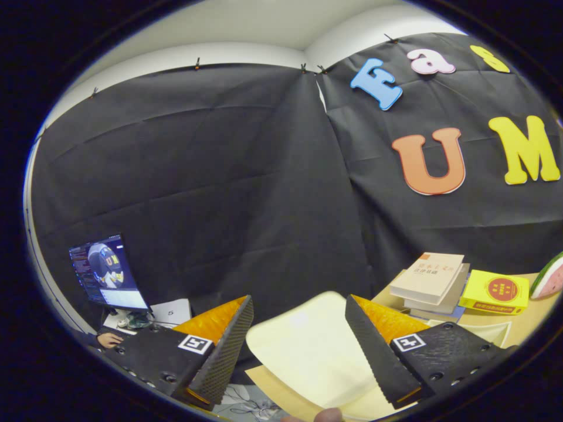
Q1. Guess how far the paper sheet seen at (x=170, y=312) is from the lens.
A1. 71.0 centimeters

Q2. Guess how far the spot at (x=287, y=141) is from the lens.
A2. 83.8 centimeters

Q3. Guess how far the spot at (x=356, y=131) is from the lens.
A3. 87.0 centimeters

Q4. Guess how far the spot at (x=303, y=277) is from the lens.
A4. 87.1 centimeters

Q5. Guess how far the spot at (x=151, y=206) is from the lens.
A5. 67.0 centimeters

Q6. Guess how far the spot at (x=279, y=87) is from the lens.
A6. 79.8 centimeters

